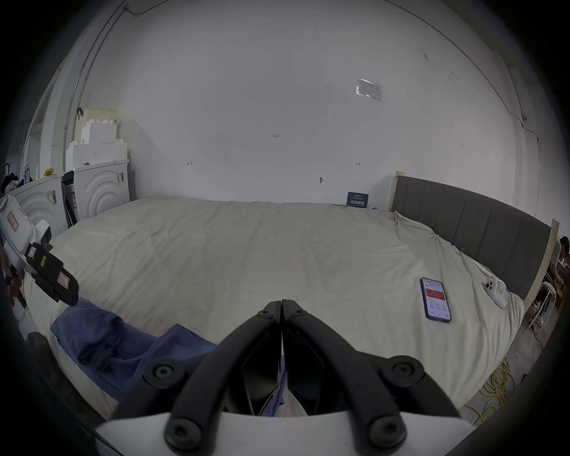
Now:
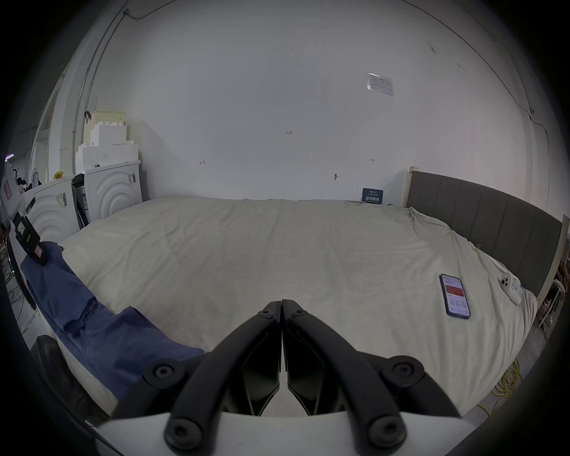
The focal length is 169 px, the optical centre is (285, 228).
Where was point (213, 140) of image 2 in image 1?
[201, 141]
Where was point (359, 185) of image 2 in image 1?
[345, 189]
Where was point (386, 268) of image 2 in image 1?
[365, 271]
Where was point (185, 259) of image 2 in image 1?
[168, 260]
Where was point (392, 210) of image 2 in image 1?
[377, 214]
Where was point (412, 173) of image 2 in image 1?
[398, 177]
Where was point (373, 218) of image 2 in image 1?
[356, 222]
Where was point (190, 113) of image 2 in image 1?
[180, 114]
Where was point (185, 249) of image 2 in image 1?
[168, 250]
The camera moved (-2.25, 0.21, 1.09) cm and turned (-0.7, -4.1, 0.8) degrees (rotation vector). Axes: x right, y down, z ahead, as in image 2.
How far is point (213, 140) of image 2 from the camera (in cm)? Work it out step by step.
Match in image 1: (201, 141)
Lens distortion: too large to triangulate
Estimated depth ≈ 104.8 cm
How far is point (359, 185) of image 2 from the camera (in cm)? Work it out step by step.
Match in image 1: (345, 189)
Lens distortion: too large to triangulate
Estimated depth ≈ 113.6 cm
